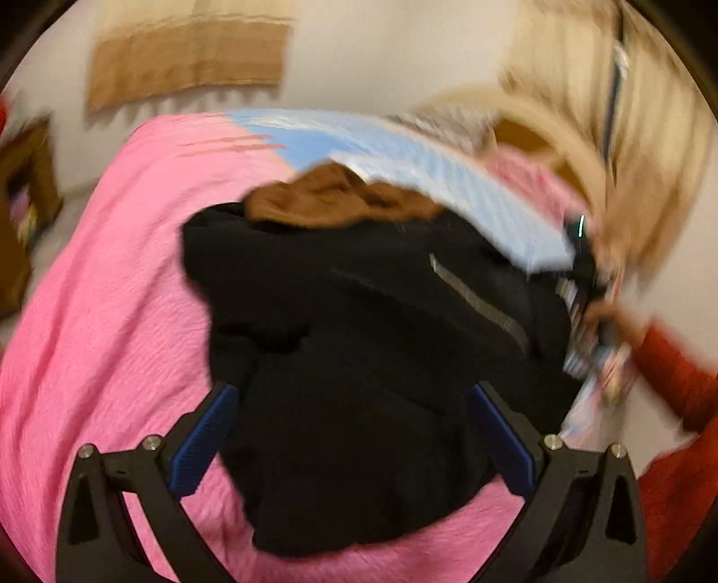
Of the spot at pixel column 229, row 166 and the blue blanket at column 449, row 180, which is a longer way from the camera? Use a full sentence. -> Of the spot at pixel column 229, row 166 and the blue blanket at column 449, row 180, the one farther from the camera is the blue blanket at column 449, row 180.
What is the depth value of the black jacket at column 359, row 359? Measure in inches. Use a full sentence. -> The z-distance from the camera to the black jacket at column 359, row 359 is 7.8in.
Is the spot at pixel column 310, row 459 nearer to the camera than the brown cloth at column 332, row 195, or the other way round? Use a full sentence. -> Between the brown cloth at column 332, row 195 and the spot at pixel column 310, row 459, the one more in the foreground is the spot at pixel column 310, row 459.
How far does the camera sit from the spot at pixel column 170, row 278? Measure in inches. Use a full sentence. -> From where the picture was taken, the spot at pixel column 170, row 278 is about 8.7in away.
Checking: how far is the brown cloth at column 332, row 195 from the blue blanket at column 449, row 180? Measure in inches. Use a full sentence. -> The real-world distance between the brown cloth at column 332, row 195 and the blue blanket at column 449, row 180 is approximately 19.7in.
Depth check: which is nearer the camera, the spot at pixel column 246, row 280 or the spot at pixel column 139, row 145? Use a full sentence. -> Looking at the spot at pixel column 246, row 280 and the spot at pixel column 139, row 145, the camera sits closer to the spot at pixel column 246, row 280.
